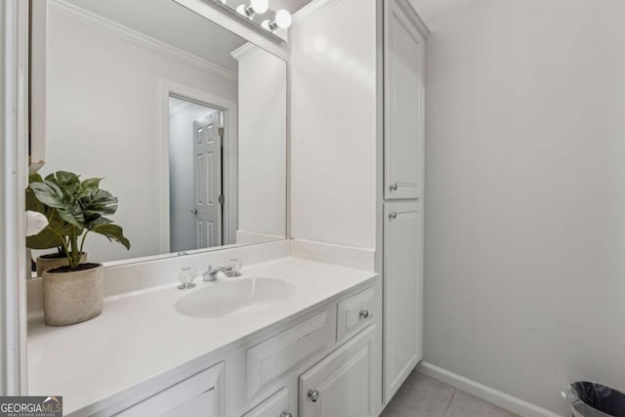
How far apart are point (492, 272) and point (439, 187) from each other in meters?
0.54

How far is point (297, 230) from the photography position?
4.80 feet

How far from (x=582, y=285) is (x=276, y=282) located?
53.9 inches

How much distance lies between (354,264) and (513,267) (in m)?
0.86

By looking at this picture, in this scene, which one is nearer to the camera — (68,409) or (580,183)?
(68,409)

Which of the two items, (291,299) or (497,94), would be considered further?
(497,94)

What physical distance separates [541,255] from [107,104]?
1.94 metres

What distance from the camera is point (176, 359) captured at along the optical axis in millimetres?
536

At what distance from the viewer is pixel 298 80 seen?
1443 mm

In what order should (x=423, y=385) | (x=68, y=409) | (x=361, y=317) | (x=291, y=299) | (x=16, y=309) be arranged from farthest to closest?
1. (x=423, y=385)
2. (x=361, y=317)
3. (x=291, y=299)
4. (x=68, y=409)
5. (x=16, y=309)

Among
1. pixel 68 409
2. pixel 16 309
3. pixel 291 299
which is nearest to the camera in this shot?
pixel 16 309

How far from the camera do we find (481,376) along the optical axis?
57.7 inches

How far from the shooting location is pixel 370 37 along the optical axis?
114 cm

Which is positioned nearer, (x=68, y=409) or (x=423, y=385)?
(x=68, y=409)

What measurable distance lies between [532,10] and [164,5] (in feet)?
5.47

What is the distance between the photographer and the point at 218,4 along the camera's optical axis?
3.84 ft

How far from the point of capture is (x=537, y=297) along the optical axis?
1.31 m

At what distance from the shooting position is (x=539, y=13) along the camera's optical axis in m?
1.26

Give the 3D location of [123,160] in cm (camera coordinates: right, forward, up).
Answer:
(-67, 95, 17)

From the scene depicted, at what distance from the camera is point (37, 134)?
68cm

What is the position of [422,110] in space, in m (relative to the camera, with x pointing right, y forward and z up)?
(0.65, 1.57, 0.58)

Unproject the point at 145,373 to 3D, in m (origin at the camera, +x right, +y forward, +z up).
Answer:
(-0.31, 0.49, -0.31)

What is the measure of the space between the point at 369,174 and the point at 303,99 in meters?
0.58
